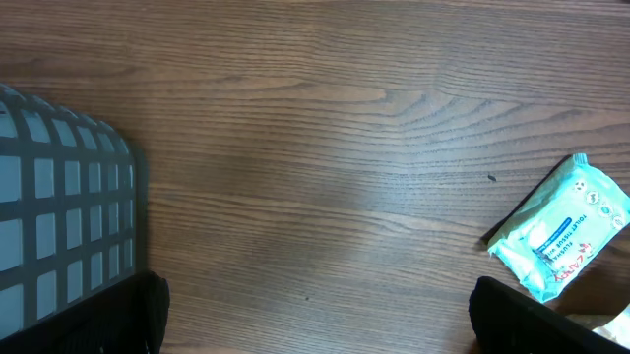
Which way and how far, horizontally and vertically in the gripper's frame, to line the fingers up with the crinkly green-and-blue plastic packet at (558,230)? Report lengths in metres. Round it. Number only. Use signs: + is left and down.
-0.22, 0.10
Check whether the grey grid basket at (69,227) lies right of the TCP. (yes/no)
no
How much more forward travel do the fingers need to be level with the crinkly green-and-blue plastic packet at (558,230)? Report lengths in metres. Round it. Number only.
0.16
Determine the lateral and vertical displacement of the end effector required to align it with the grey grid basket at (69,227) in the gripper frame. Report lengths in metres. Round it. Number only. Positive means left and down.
0.16, 0.05
